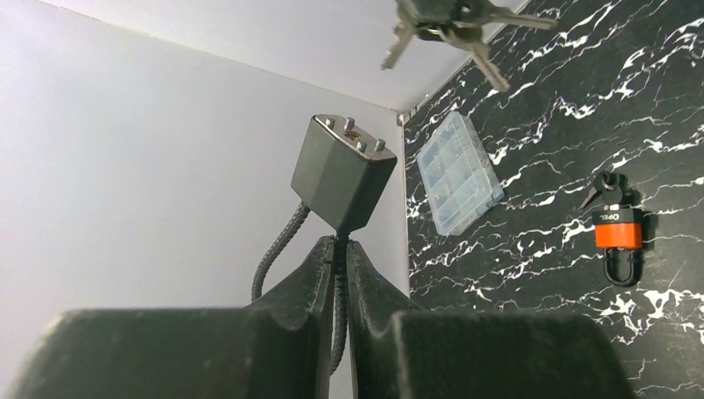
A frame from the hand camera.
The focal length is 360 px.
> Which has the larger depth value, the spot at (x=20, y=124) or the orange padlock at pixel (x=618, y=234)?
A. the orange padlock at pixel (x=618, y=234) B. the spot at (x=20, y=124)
B
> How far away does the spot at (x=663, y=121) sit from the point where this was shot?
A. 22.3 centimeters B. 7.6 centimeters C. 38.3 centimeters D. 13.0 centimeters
C
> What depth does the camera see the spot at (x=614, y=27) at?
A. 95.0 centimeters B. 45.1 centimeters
B
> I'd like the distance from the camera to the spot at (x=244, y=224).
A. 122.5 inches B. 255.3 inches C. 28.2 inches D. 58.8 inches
C
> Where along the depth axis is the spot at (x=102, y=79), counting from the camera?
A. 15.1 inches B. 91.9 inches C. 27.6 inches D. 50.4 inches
C
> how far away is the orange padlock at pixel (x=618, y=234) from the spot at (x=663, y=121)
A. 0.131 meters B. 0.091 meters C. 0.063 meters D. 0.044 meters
A
